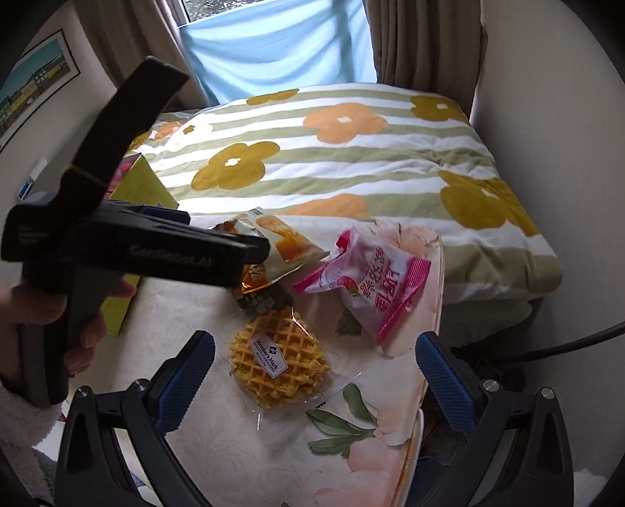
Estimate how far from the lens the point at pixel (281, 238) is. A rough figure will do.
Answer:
224 mm.
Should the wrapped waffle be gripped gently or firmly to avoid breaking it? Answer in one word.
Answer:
Gently
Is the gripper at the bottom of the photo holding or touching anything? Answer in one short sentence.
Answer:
No, its jaws are open and nothing is between their pads.
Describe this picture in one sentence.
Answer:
Several packaged snacks, including a wrapped waffle and a pink packet, lie on a floral-patterned surface beside a bed with striped, flowery bedding, while a hand holds a black device on the left.
